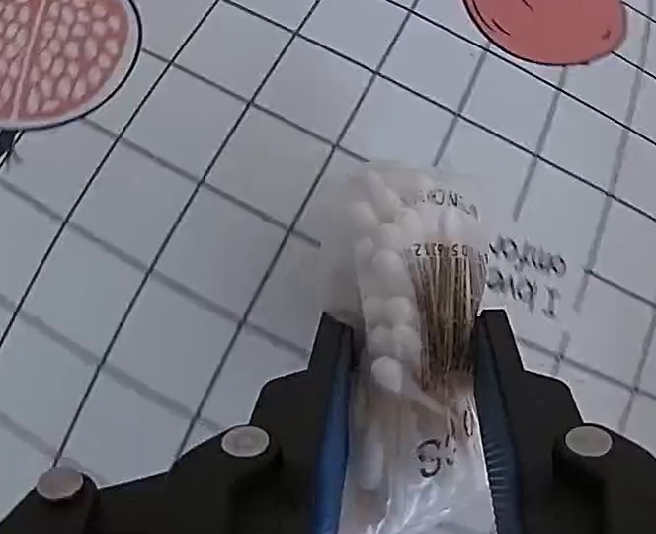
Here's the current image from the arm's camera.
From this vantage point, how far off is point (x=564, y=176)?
18.4cm
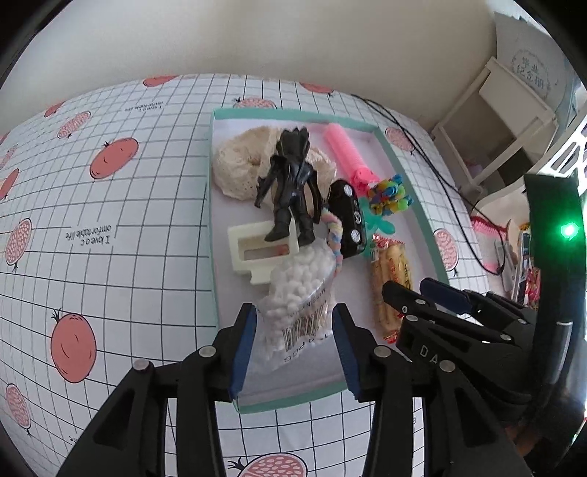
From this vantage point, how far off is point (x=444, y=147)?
42.2cm
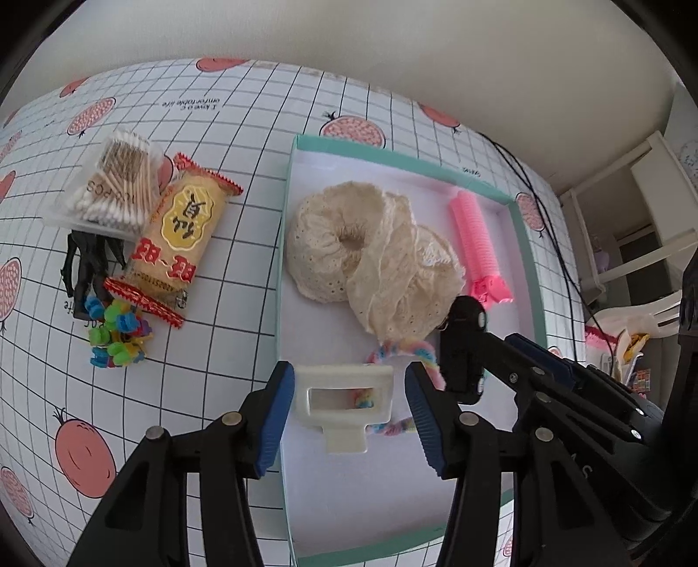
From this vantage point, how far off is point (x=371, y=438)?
15.8cm
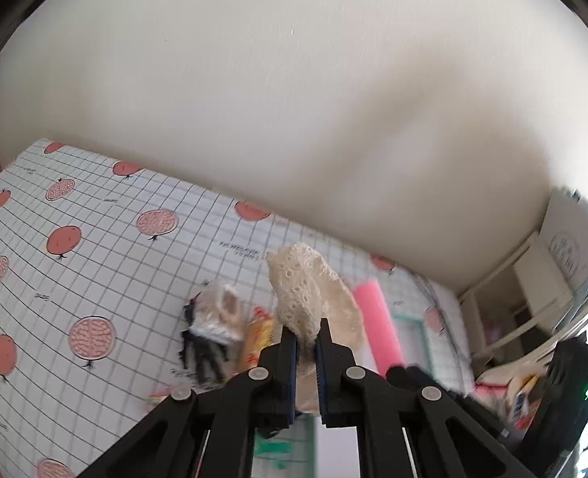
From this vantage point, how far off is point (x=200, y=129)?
43.4cm
